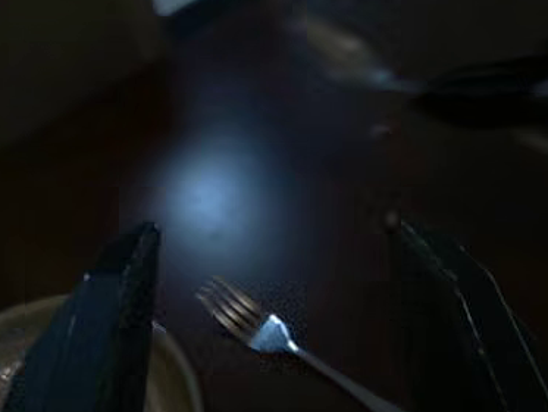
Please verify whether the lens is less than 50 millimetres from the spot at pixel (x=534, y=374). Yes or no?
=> No.
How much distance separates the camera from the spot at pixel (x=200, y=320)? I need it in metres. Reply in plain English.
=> In this image, the depth of the spot at pixel (x=200, y=320) is roughly 0.367 metres.
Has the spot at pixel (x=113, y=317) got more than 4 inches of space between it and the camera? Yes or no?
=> No.
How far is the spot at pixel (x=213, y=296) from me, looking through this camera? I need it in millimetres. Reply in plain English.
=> The estimated depth of the spot at pixel (x=213, y=296) from the camera is 378 millimetres.
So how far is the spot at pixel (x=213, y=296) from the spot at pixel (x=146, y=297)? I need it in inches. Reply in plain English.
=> A straight line from the spot at pixel (x=213, y=296) to the spot at pixel (x=146, y=297) would be 11.2 inches long.
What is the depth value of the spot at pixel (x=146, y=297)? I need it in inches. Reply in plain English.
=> From the lens, the spot at pixel (x=146, y=297) is about 3.8 inches away.
